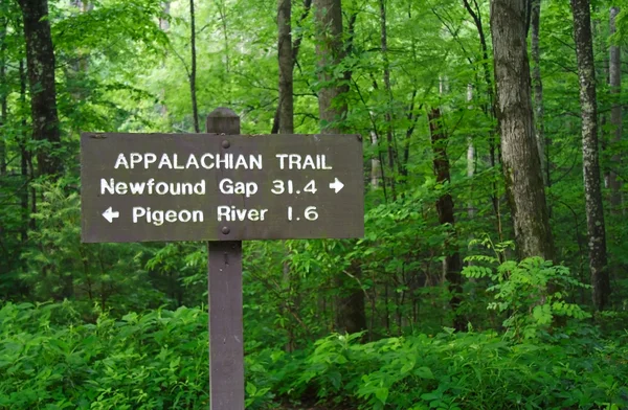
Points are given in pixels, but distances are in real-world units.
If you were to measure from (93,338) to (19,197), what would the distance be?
1029cm

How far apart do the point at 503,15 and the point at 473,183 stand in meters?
2.67

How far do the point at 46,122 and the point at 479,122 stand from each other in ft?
23.0

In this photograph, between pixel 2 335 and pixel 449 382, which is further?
pixel 2 335

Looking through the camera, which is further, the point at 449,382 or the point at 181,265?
the point at 181,265

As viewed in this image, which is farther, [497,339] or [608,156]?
[608,156]

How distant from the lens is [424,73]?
1127cm

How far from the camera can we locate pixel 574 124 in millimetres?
16969

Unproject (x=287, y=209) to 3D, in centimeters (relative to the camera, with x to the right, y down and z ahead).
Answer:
(-14, 3, 336)

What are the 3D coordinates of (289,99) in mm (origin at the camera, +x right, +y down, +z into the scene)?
(-405, -1732, 10398)

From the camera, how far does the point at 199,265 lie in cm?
905

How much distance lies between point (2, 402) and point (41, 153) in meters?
6.81

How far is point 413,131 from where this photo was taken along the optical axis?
624 inches

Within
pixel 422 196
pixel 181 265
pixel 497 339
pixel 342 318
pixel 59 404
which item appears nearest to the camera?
pixel 59 404

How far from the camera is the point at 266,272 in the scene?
853cm

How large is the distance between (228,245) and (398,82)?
1220 centimetres

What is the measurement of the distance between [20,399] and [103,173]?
1910mm

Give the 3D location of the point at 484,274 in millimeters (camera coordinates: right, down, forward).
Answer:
(1408, 576, 5227)

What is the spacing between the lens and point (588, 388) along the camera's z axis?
422cm

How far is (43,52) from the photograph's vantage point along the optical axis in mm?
10445

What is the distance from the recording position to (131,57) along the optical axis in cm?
1748

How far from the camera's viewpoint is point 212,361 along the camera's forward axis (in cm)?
335

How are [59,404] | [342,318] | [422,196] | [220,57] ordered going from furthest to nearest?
[220,57]
[342,318]
[422,196]
[59,404]
